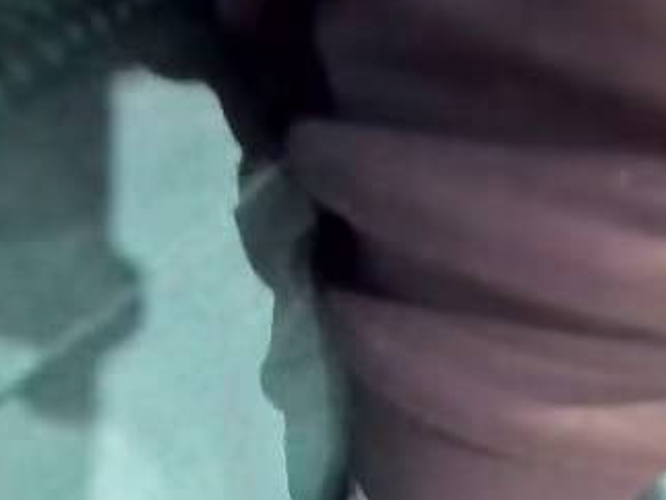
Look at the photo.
Operator: Is pixel (609,405) at less than 1 inch from the camera?
Robot: no
Operator: Looking at this photo, what's the depth of pixel (127,15)?
Robot: 2.8 inches
Operator: the depth at pixel (170,201)?
Robot: 2.9 inches
Operator: What distance is there between pixel (609,405) and pixel (292,217)?
Robot: 1.6 inches
